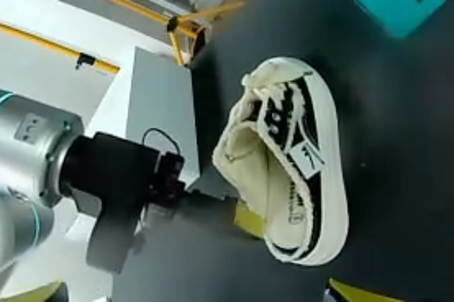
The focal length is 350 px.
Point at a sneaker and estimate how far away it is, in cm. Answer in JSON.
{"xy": [279, 155], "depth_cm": 30.7}
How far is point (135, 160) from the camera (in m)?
0.292
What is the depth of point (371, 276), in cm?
27.3
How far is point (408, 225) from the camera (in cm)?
25.5
